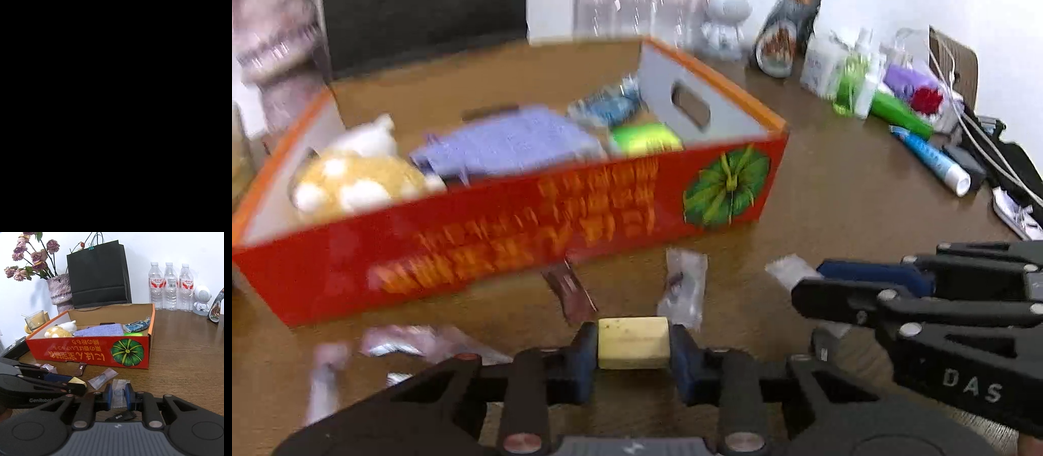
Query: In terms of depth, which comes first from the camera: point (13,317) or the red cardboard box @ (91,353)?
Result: The red cardboard box @ (91,353)
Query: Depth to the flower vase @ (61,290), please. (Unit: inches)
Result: 22.1 inches
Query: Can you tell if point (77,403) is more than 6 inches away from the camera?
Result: No
